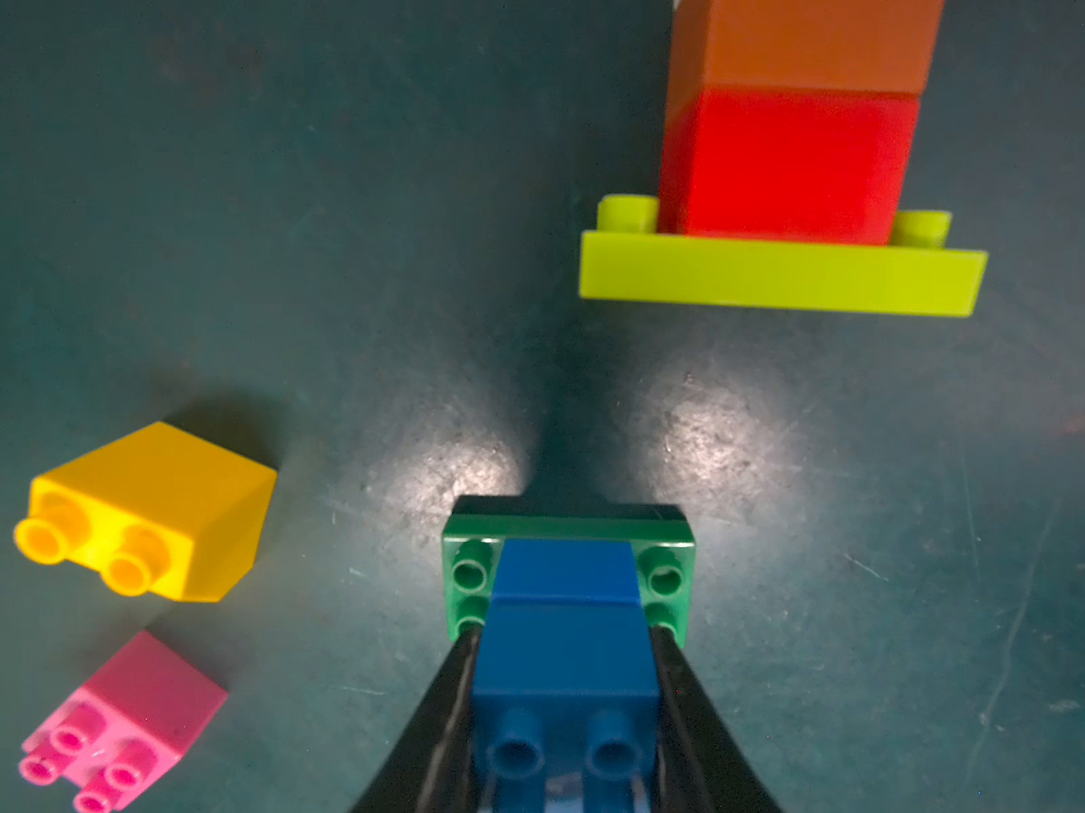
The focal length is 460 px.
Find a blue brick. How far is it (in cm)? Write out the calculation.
Location: (553, 571)
Opposite edges: (497, 569), (636, 573)
Apparent span = sqrt((636 - 497)**2 + (573 - 569)**2) = 139 px
Actual span ~ 3.1 cm
Depth = focal length * actual span / apparent span = 460 * 3.1 / 139 = 10.3 cm
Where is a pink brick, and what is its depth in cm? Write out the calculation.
Location: (129, 723)
Opposite edges: (79, 688), (163, 773)
Apparent span = sqrt((163 - 79)**2 + (773 - 688)**2) = 120 px
Actual span ~ 3.2 cm
Depth = focal length * actual span / apparent span = 460 * 3.2 / 120 = 12.3 cm
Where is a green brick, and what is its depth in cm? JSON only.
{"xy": [662, 540], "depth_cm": 11.4}
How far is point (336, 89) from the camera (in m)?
0.096
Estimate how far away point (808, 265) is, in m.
0.072
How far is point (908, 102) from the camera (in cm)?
6.7
